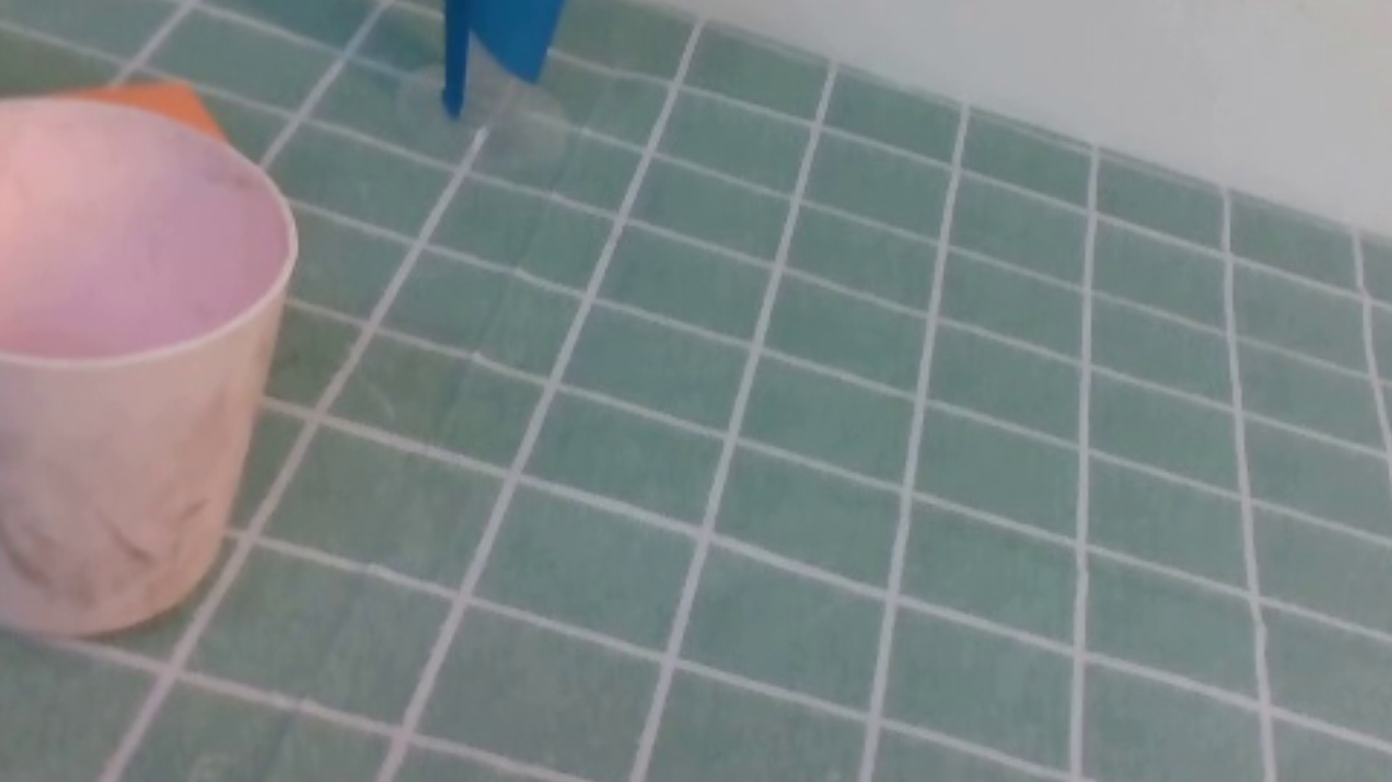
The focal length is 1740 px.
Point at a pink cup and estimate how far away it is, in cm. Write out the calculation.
Location: (94, 259)
Endpoints: (94, 105), (94, 632)
Size in pixels = 632 - 105 = 527 px
Physical size ≈ 10.8 cm
Distance from the camera = focal length × physical size / size in pixels = 1740 × 10.8 / 527 = 35.7 cm
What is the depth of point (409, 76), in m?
0.547
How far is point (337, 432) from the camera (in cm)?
42.9
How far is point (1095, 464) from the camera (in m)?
0.505
